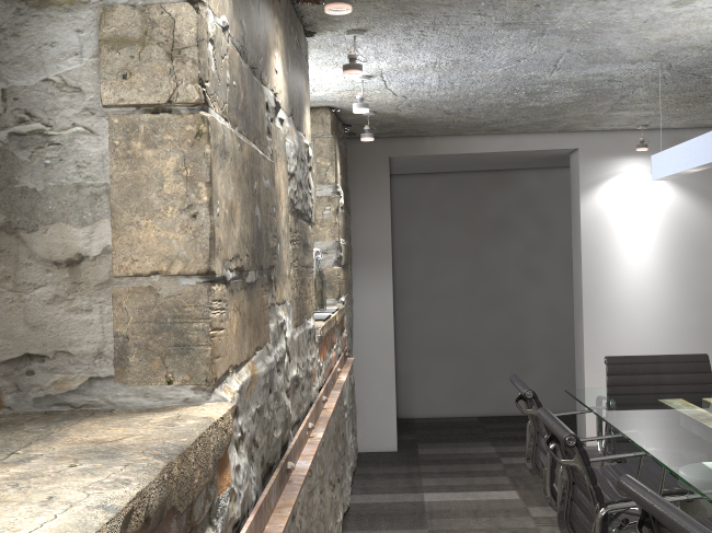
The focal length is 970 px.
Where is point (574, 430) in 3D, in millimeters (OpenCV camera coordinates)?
(1628, 1223, 7178)

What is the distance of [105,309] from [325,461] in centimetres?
243

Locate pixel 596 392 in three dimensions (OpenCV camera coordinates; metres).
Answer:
(1.04, 0.55, 4.17)

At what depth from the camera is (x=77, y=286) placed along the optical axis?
1.60 m

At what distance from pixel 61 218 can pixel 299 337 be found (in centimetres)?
144

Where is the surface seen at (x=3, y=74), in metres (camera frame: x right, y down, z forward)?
(-0.57, -0.31, 1.59)

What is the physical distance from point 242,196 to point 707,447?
177cm

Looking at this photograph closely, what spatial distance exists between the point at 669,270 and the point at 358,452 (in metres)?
2.46

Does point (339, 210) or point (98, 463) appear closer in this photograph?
point (98, 463)

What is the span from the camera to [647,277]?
655cm

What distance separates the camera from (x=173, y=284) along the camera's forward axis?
1.61m

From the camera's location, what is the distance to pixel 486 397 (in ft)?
26.1

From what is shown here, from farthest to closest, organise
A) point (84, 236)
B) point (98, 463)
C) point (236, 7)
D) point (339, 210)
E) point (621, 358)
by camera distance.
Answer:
point (339, 210) → point (621, 358) → point (236, 7) → point (84, 236) → point (98, 463)

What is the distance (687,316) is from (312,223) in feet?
12.8

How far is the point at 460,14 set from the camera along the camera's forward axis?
3364mm

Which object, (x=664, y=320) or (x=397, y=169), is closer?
(x=664, y=320)

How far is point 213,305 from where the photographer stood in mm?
1616

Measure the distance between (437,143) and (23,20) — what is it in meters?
5.14

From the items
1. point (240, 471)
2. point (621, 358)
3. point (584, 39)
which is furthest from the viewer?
point (621, 358)

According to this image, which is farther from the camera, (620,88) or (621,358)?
(620,88)

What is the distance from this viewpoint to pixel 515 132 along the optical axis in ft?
21.6

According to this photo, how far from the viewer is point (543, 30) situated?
3624 mm

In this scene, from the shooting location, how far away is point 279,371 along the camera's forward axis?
2399mm
